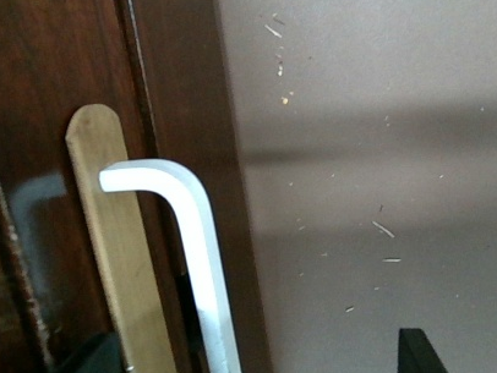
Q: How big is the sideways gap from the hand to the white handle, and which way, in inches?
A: Lining my fingers up with the white handle takes a sideways move of 1.1 inches to the left.
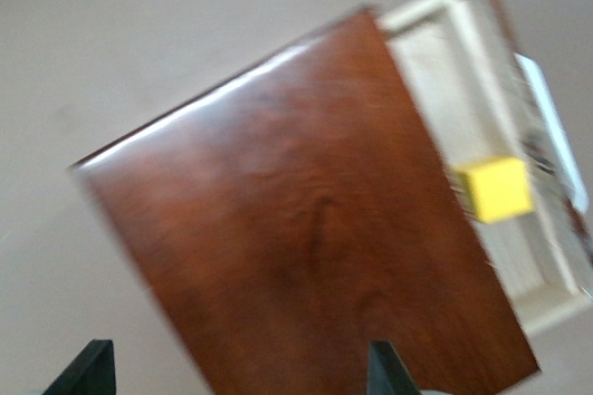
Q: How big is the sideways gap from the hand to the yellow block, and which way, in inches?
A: Lining my fingers up with the yellow block takes a sideways move of 8.5 inches to the right.
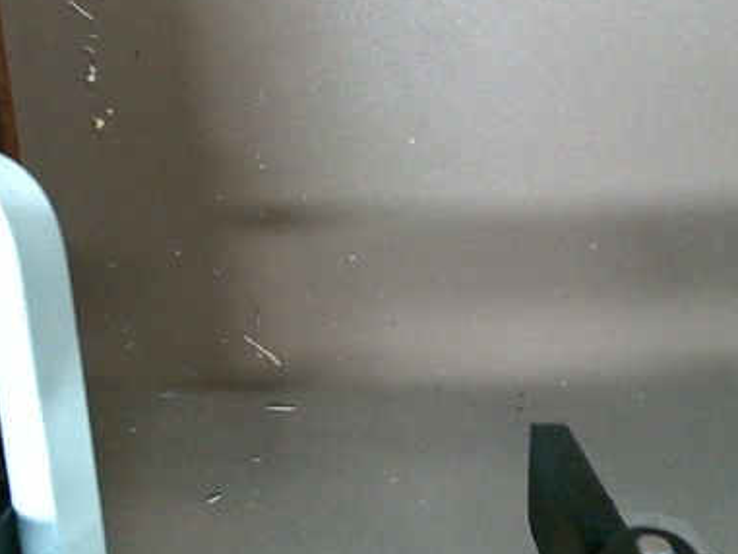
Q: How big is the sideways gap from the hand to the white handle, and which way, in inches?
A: Lining my fingers up with the white handle takes a sideways move of 1.6 inches to the left.
